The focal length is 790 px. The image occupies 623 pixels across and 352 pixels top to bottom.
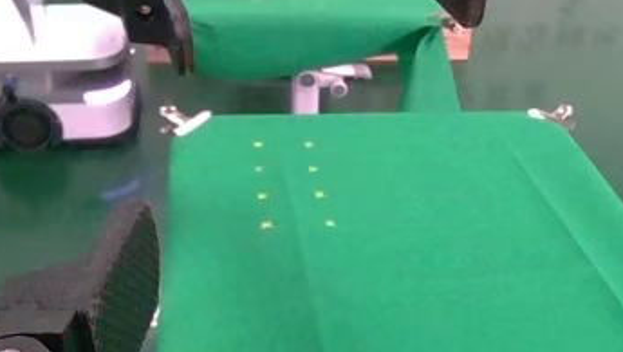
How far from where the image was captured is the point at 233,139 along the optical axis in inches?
41.17

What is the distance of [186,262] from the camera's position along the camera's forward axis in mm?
835

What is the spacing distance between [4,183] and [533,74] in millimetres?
1467

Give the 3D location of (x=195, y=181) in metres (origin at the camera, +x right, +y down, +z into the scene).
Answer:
(-0.138, 0.007, 0.960)

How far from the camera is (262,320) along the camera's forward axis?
2.501 feet

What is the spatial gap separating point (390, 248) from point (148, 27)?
62.4cm

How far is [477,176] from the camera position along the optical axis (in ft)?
3.178

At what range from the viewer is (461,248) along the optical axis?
85.2 centimetres

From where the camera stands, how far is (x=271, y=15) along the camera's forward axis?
1401 mm

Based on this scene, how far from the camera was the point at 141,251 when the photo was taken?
14.0 cm

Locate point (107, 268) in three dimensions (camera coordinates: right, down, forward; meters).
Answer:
(-0.031, 0.014, 0.124)

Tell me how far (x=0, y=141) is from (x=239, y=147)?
1024 millimetres

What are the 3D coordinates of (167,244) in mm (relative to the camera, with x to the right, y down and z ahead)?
(-154, 74, 858)

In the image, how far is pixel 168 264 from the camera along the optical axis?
83.1cm

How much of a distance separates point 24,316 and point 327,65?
135.0 centimetres

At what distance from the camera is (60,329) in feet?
0.358
